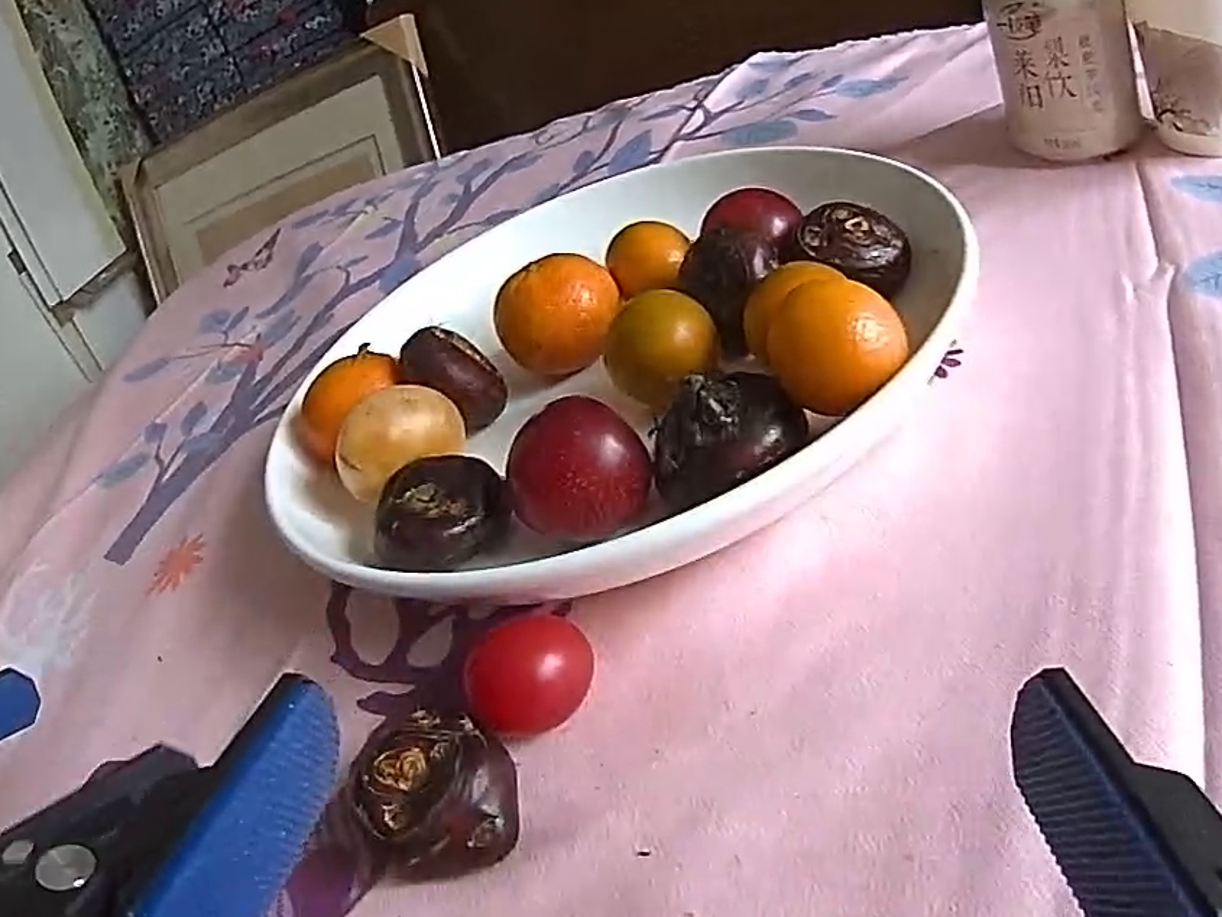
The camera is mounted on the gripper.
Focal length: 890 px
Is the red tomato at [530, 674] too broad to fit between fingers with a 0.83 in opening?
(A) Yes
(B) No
A
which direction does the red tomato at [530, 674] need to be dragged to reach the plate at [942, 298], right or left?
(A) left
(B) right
B
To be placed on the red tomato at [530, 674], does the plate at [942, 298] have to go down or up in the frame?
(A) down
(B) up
A
